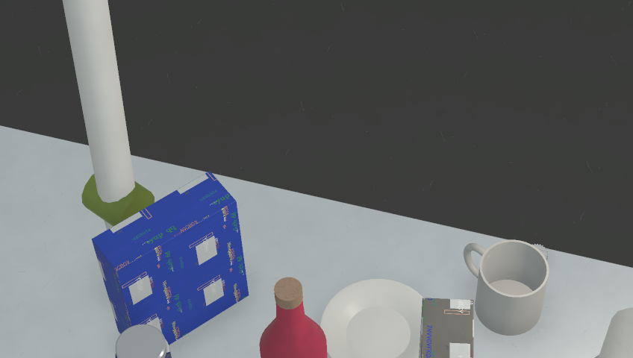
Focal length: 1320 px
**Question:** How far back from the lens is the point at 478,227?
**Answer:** 2.72 metres

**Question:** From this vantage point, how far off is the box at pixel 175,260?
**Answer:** 1.58 metres

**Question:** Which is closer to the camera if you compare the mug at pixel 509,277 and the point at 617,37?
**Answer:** The mug at pixel 509,277

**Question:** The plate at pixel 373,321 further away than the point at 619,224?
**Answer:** No

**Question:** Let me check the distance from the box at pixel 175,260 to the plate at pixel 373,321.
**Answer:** 0.29 metres

